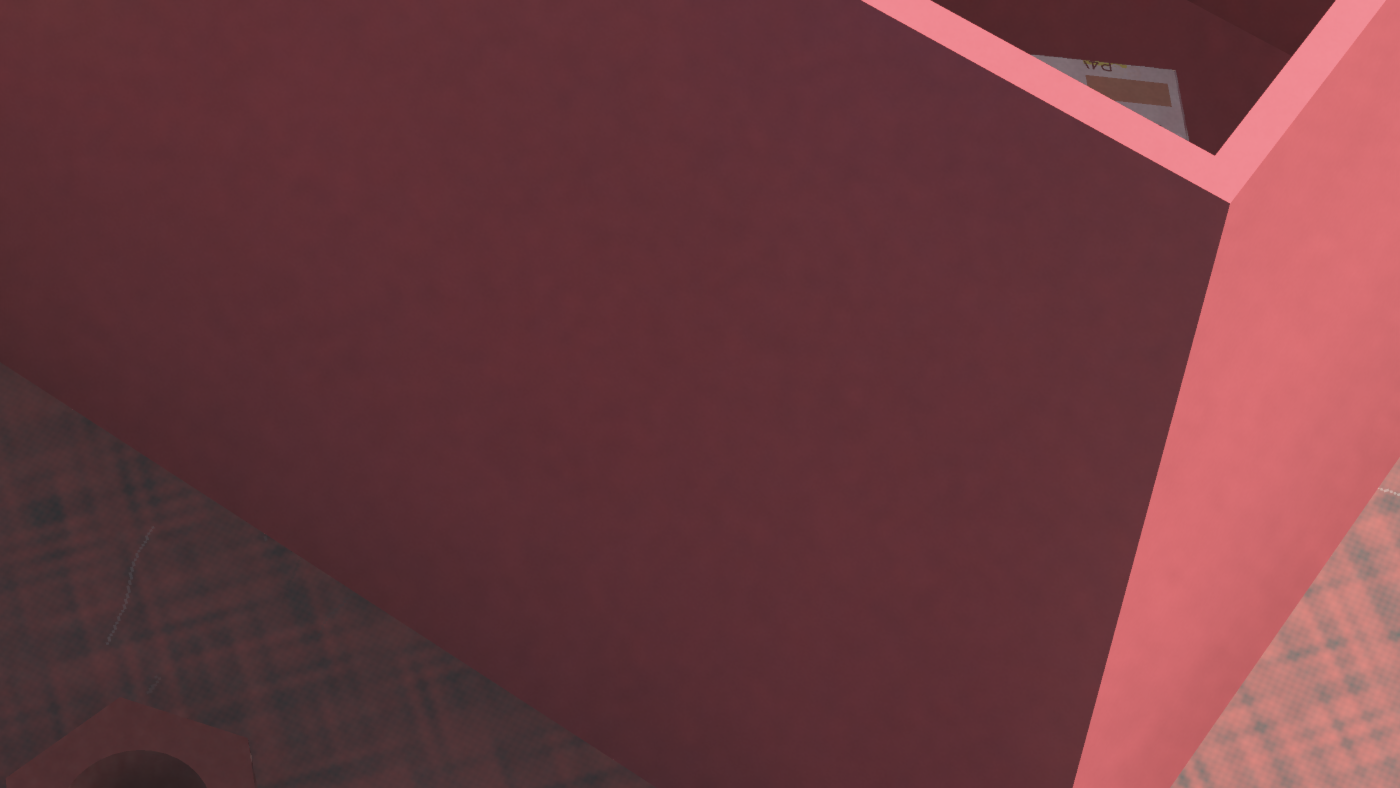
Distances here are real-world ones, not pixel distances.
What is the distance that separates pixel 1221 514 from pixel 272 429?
0.550 ft

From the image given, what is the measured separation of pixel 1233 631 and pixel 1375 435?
4.8 centimetres

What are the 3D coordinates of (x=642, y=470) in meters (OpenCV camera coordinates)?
(-0.008, 0.011, 0.471)

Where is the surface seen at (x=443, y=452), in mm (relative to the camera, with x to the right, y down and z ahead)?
(-39, 9, 507)

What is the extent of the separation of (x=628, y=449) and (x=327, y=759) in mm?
111

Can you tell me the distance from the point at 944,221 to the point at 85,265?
0.20m

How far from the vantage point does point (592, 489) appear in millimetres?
485

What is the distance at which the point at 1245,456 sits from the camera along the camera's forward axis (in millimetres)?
441

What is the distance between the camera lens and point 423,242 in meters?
0.46

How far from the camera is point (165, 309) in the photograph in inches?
20.96

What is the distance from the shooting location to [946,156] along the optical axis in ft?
1.22

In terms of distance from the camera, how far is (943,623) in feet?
1.48

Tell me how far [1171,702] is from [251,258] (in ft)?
0.51

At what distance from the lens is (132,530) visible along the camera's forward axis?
1.888ft

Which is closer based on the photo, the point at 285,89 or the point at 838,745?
the point at 285,89

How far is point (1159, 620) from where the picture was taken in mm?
450

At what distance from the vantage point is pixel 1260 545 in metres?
0.50

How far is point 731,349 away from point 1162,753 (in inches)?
5.14

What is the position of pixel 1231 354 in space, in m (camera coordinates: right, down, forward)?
(0.063, -0.005, 0.393)

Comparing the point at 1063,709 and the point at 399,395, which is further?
the point at 399,395
